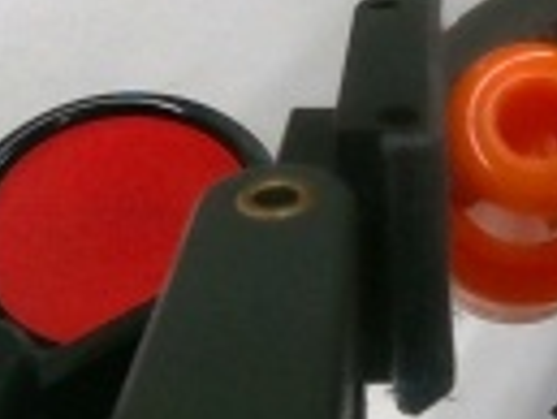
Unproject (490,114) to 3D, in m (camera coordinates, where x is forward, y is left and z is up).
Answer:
(0.100, -0.023, 0.010)

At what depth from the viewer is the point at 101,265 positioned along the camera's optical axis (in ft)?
0.651

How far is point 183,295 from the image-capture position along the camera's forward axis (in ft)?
0.231

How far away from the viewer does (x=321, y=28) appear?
0.247 m

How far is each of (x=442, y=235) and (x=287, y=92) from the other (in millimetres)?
153

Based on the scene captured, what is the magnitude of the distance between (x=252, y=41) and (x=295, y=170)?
165 millimetres

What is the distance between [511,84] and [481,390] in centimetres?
11.0

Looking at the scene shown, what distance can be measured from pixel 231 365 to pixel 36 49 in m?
0.194

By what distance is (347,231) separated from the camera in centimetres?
7.6

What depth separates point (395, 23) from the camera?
102mm

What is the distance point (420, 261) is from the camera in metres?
0.087

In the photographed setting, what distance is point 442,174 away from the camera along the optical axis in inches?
3.33

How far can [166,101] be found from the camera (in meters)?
0.218

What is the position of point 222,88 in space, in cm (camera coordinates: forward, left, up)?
(23.7, 1.3, 3.0)

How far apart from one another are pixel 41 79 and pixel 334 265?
0.180 meters

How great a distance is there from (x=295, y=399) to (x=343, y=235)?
0.019m

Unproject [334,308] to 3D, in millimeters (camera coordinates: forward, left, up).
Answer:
(67, -4, -7)

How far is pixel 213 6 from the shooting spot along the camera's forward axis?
0.824 feet
